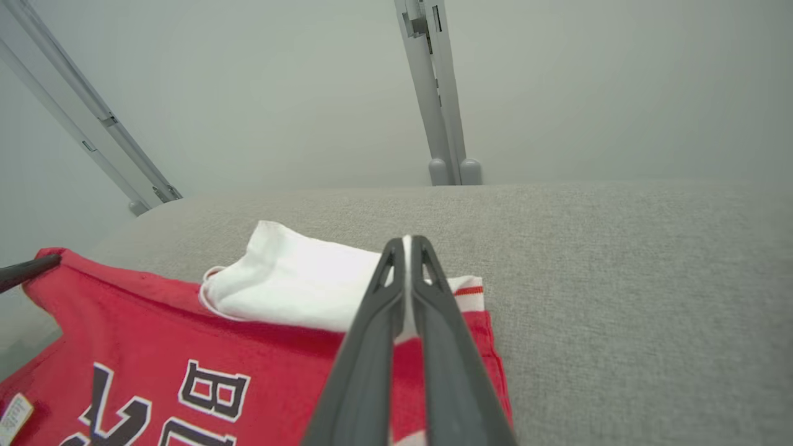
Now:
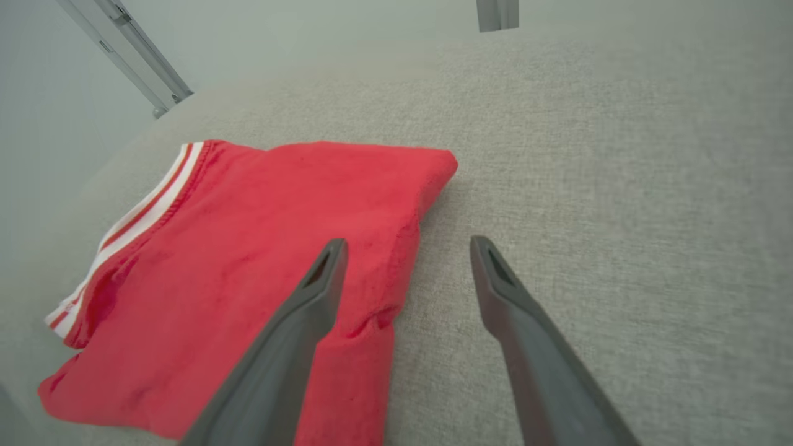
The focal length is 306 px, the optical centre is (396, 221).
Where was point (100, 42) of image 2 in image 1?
[84, 141]
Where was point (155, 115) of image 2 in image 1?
[130, 207]
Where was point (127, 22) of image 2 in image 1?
[114, 124]
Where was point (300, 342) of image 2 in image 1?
on the gripper
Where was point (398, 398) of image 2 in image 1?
out of view
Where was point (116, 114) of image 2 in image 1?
[90, 207]
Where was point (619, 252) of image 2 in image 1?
out of view
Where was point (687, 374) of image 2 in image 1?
out of view
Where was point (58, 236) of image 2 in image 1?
out of view
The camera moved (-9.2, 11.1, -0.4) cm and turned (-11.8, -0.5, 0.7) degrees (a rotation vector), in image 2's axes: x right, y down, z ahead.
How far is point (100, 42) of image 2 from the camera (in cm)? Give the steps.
In image 1: (84, 141)
Lens distortion: too large to triangulate
Estimated depth ≈ 83.1 cm
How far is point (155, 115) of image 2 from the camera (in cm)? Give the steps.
In image 1: (130, 207)
Lens distortion: too large to triangulate
Estimated depth ≈ 97.8 cm
